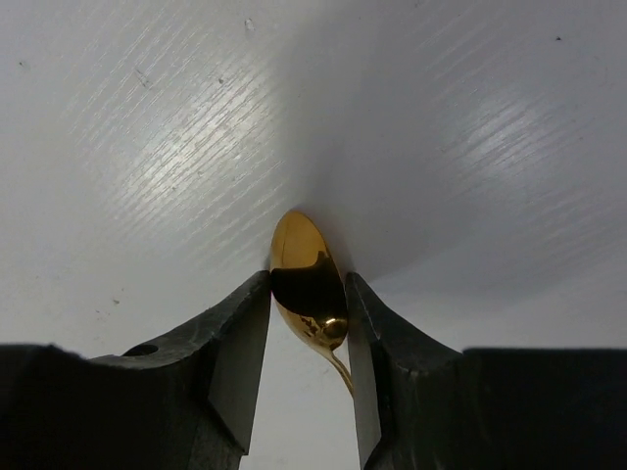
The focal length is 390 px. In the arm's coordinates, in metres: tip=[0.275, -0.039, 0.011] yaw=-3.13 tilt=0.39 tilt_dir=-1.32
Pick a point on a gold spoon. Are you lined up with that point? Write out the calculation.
Gold spoon: at (306, 279)
Spot straight below the gripper: (307, 281)
Offset right in the picture ≈ 0.000 m
Offset up in the picture ≈ 0.007 m
Picture right, in the arm's axes = (cos(yaw), sin(yaw)) = (cos(-3.13), sin(-3.13)) = (-1.000, -0.012)
Picture up, in the arm's axes = (-sin(yaw), cos(yaw)) = (0.012, -1.000)
Move = offset right · picture right + offset up · picture up = 0.000 · (-1.000, -0.012) + 0.007 · (0.012, -1.000) = (0.000, -0.007) m
Target = tip + move = (0.275, -0.039) + (0.000, -0.007) = (0.275, -0.046) m
Length of the move = √(0.000² + (-0.007)²) = 0.007 m
Lined up (within 0.02 m)? 0.007 < 0.02, so yes
